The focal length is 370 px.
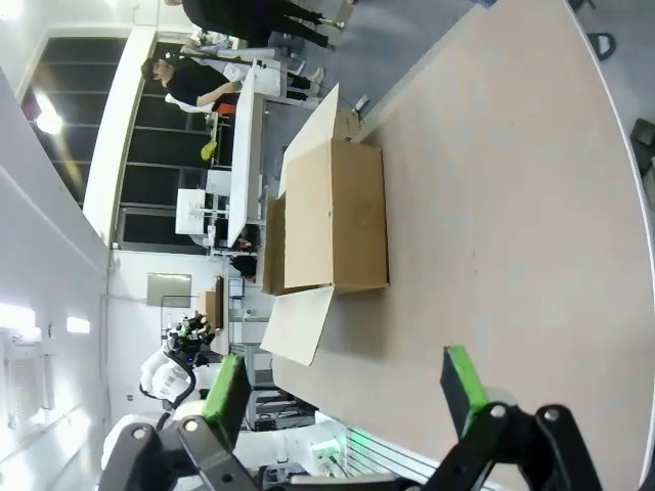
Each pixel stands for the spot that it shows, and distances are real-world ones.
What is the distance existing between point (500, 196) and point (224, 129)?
6.793m

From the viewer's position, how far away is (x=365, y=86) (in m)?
2.453

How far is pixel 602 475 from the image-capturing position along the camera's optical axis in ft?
0.752

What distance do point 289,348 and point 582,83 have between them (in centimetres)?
62.5

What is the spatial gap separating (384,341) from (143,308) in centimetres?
584.1

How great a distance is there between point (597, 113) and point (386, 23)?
7.550ft

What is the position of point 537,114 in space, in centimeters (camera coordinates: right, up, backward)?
(22.8, 15.2, -33.7)

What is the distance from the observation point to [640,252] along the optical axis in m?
0.232

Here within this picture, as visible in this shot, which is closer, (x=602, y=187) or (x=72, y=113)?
(x=602, y=187)

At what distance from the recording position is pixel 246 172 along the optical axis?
6.568 ft

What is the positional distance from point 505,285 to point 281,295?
1.778ft

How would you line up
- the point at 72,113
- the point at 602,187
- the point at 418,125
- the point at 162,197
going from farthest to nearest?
the point at 162,197 → the point at 72,113 → the point at 418,125 → the point at 602,187

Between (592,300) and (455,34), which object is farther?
(455,34)

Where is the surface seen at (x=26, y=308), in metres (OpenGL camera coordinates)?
(-2.554, -0.460, -2.353)

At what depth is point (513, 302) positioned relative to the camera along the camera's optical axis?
0.369 metres

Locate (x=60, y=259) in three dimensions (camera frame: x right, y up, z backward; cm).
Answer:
(-288.6, -5.7, -326.1)

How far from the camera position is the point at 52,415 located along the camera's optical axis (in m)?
2.576

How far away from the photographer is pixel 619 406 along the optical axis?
23.2 cm

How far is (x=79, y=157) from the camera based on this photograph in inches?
192.04

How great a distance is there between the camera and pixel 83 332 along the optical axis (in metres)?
3.947

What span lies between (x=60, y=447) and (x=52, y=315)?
1344mm

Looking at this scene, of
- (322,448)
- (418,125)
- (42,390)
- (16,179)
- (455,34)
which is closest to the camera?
(455,34)

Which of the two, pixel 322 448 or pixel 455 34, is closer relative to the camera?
pixel 455 34
